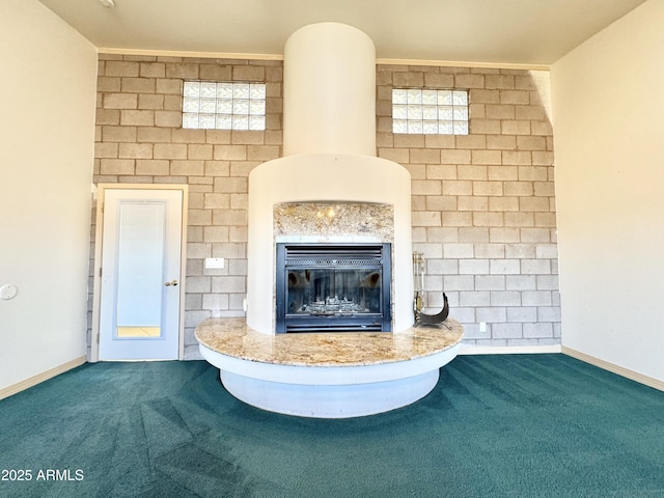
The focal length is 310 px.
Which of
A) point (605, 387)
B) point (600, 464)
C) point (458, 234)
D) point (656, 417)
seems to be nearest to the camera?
point (600, 464)

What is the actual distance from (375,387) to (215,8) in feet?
12.2

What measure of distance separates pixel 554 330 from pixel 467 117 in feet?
9.39

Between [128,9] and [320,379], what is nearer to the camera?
[320,379]

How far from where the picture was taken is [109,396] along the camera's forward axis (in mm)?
2564

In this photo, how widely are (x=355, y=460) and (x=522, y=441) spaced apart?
1.07 meters

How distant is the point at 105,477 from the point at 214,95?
12.3 feet

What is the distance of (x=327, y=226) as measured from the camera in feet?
9.55

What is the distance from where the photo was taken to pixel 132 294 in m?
3.48

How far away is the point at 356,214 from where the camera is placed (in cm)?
293

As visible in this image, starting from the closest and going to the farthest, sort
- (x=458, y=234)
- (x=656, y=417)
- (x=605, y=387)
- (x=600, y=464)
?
(x=600, y=464) → (x=656, y=417) → (x=605, y=387) → (x=458, y=234)

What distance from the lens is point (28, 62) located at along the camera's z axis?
280 cm

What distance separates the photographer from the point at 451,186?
3824 millimetres

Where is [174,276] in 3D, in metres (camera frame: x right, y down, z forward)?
(-1.79, 0.31, 3.52)

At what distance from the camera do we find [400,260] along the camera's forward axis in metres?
2.93

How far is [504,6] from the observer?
9.80ft

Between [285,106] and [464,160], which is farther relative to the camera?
[464,160]

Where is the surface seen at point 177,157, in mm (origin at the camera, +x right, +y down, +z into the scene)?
(-1802, -1074, 3617)

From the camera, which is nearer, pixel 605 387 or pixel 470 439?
pixel 470 439

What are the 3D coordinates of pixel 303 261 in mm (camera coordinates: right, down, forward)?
(-264, 120, 2863)

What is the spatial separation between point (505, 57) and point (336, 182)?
9.64ft

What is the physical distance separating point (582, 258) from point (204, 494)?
4.18 metres

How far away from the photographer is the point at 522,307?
12.5ft
